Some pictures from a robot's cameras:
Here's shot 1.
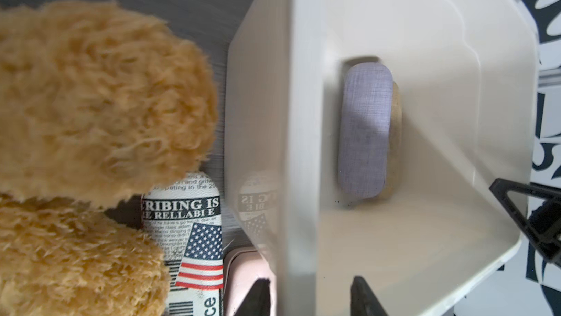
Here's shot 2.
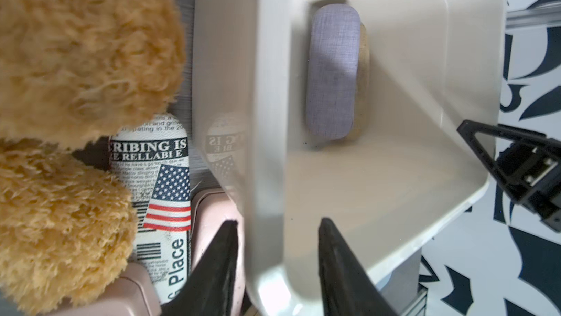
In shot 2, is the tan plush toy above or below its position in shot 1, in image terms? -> Above.
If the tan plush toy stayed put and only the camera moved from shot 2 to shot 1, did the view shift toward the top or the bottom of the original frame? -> The top.
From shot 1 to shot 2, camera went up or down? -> Down.
